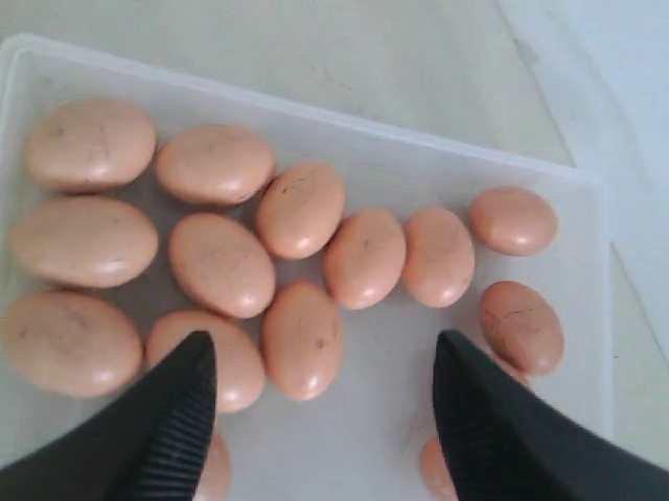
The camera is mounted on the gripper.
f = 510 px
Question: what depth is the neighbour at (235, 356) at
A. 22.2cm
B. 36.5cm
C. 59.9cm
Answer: A

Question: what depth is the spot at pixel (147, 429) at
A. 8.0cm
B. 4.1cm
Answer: A

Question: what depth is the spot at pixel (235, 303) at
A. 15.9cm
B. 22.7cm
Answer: B

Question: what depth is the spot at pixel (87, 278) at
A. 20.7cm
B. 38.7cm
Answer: A

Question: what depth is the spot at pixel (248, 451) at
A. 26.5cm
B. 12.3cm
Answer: A

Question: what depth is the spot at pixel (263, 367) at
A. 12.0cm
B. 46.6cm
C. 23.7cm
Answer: C

